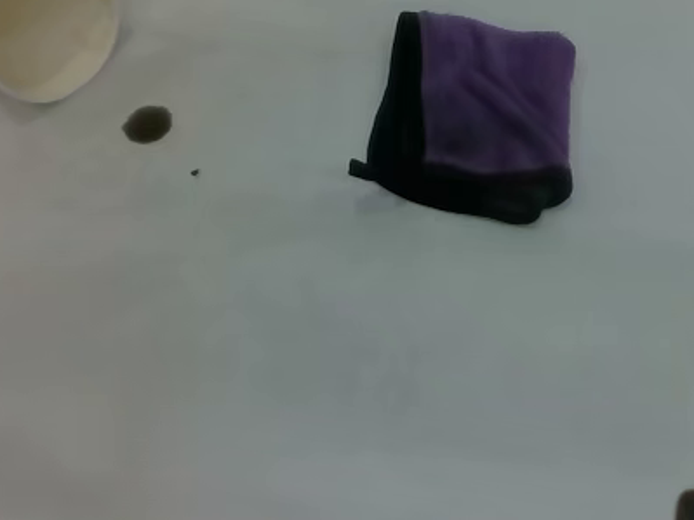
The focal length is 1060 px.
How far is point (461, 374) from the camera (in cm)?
51.7
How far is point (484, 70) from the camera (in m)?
0.60
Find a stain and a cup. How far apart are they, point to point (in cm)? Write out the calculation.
Stain: at (148, 122), depth ≈ 59.7 cm
Cup: at (21, 4), depth ≈ 57.9 cm
Difference across the image ≈ 8.8 cm
Depth difference = 59.7 - 57.9 = 1.8 cm
Straight-line distance = √(difference across the image² + depth difference²) = √(8.8² + 1.8²) = 9.0 cm
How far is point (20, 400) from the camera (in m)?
0.51
